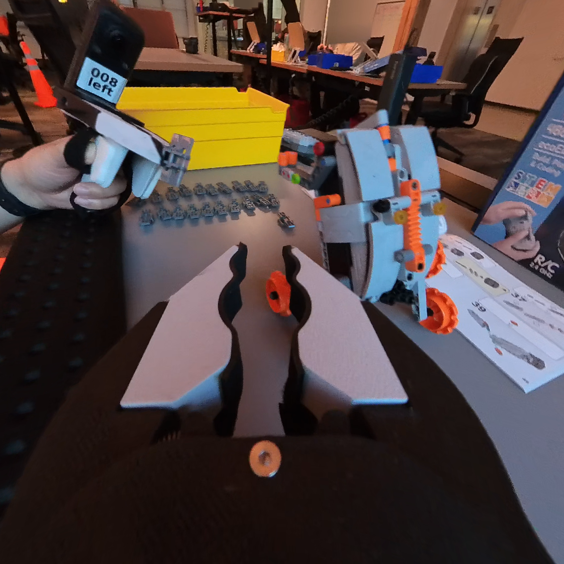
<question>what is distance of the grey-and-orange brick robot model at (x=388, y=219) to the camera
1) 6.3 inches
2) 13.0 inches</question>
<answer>1)</answer>
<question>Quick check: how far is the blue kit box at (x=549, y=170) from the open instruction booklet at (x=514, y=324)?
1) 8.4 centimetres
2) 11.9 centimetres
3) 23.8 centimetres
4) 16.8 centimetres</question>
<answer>4)</answer>
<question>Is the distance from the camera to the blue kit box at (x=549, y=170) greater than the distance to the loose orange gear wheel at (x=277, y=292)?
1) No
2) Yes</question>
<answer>2)</answer>
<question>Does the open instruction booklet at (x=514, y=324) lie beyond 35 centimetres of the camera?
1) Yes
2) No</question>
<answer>2)</answer>
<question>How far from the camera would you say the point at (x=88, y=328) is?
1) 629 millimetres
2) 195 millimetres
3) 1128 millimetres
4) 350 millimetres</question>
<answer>2)</answer>
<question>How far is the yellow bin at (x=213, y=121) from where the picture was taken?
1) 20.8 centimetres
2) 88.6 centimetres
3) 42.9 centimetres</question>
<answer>3)</answer>
